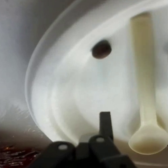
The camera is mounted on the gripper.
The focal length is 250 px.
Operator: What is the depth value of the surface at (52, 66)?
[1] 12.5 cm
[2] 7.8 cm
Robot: 1
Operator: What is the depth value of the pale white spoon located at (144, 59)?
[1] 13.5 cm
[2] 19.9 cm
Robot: 1
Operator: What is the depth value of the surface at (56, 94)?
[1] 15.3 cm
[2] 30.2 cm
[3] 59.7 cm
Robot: 1
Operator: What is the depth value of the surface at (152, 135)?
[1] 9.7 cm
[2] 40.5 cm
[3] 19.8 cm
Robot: 3
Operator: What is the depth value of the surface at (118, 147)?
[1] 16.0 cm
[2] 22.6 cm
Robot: 2
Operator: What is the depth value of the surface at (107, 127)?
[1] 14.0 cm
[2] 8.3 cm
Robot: 1
